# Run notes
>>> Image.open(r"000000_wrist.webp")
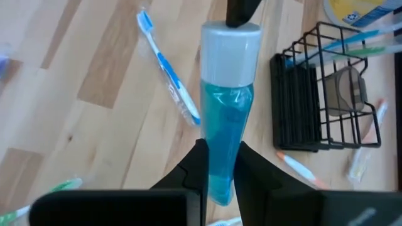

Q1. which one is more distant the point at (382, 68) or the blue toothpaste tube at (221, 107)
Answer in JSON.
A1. {"answer": "point at (382, 68)"}

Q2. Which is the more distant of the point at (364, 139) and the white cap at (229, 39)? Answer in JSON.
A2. {"answer": "point at (364, 139)"}

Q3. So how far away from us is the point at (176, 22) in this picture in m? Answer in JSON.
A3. {"answer_m": 0.315}

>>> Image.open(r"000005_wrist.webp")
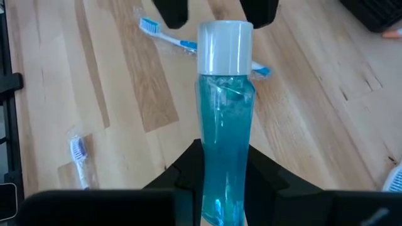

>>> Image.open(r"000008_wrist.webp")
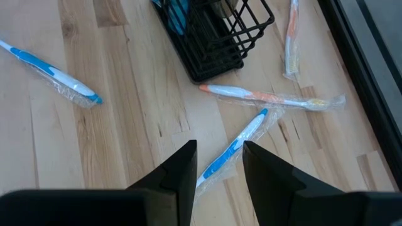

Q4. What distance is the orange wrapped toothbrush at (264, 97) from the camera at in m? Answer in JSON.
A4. {"answer_m": 0.279}

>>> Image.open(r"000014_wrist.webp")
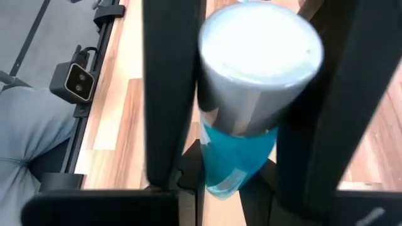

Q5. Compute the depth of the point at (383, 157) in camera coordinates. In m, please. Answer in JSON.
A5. {"answer_m": 0.214}

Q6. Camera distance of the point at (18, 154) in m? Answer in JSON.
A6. {"answer_m": 0.588}

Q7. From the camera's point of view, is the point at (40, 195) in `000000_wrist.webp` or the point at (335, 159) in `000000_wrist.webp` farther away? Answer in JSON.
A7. {"answer": "point at (335, 159) in `000000_wrist.webp`"}

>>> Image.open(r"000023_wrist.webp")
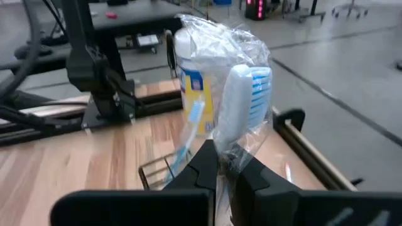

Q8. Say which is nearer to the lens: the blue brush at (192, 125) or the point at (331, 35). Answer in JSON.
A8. {"answer": "blue brush at (192, 125)"}

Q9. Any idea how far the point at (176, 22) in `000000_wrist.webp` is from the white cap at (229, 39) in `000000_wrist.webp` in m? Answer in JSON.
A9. {"answer_m": 0.280}

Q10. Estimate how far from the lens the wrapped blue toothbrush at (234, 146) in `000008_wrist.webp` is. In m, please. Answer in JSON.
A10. {"answer_m": 0.250}

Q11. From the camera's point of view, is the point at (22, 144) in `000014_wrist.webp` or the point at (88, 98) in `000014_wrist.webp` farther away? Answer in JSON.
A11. {"answer": "point at (22, 144) in `000014_wrist.webp`"}

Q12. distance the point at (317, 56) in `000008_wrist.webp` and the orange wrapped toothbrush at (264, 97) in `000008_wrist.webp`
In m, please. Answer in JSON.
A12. {"answer_m": 0.126}

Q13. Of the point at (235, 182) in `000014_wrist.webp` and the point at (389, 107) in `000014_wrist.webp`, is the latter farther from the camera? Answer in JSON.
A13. {"answer": true}

